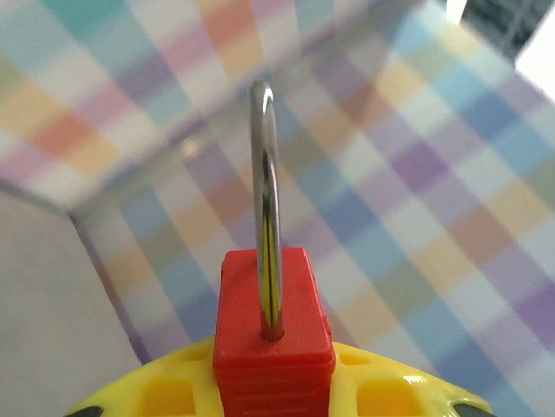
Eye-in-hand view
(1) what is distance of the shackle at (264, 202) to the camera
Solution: Around 60 mm.
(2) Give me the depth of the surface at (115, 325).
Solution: Somewhere near 706 mm.
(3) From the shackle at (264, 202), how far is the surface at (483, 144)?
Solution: Around 858 mm, point to point.
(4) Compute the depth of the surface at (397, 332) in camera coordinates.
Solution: Maybe 731 mm.
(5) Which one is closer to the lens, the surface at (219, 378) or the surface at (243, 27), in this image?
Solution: The surface at (219, 378).
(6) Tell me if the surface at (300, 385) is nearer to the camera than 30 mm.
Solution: No.
